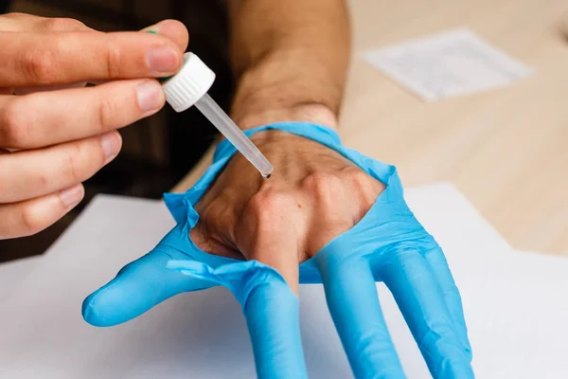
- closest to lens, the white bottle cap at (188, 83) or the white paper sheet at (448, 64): The white bottle cap.
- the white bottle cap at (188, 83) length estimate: 1.0 inches.
